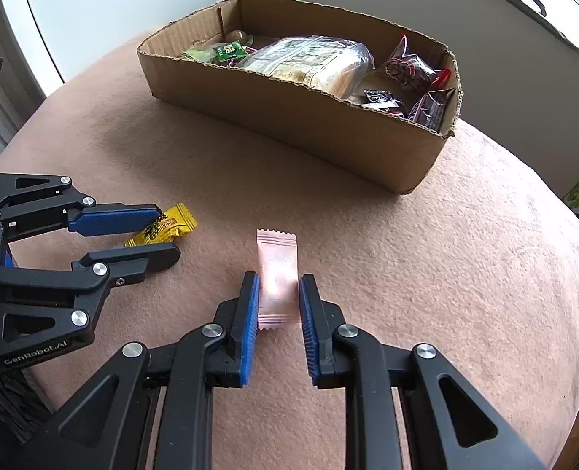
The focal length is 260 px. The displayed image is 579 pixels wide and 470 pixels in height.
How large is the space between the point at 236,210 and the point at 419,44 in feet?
0.789

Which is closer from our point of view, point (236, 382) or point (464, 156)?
point (236, 382)

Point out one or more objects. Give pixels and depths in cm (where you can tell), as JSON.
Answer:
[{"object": "large clear bag", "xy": [312, 61]}, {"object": "pink candy packet", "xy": [276, 276], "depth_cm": 12.3}, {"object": "red-and-dark packet", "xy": [409, 67], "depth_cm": 17.5}, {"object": "yellow packet", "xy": [166, 227], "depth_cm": 13.7}, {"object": "green packet", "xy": [227, 50], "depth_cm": 17.6}]

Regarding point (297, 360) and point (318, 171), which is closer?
point (297, 360)

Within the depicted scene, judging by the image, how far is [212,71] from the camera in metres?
0.137

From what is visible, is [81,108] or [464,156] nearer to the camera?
[464,156]

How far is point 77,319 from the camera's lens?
2.90 inches

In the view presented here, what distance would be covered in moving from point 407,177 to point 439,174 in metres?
0.057

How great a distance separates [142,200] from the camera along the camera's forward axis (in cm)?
16.1

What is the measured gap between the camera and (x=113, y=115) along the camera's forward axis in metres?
0.202

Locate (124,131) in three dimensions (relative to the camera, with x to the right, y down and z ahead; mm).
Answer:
(-152, -94, 191)

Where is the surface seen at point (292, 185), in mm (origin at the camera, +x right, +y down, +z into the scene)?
(2, -33, 171)

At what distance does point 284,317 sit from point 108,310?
0.356ft

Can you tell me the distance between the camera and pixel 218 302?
135mm

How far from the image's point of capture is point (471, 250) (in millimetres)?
154

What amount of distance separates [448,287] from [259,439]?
0.142 meters

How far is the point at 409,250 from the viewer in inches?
6.04

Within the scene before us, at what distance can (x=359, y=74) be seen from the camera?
0.611ft
